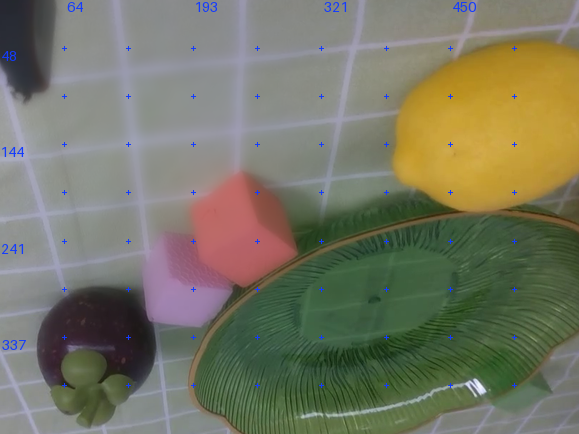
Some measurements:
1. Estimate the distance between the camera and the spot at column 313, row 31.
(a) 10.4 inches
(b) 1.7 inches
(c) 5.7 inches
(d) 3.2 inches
(a)
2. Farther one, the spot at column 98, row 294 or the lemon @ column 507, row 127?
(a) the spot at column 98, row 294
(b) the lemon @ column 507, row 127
(a)
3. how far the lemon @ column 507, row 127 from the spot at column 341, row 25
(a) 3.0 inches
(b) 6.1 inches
(a)
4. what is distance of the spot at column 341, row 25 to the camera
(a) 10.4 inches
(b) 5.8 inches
(a)
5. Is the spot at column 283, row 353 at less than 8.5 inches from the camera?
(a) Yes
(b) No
(b)
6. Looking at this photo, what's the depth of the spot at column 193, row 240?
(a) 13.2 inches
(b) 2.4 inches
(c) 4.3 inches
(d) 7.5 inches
(a)
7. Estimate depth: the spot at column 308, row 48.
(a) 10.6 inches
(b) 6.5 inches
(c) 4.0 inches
(a)
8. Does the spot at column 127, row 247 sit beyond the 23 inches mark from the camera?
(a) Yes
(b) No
(b)
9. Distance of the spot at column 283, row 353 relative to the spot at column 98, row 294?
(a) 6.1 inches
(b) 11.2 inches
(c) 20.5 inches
(a)
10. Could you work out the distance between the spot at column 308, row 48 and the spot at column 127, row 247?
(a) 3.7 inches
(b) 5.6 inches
(b)
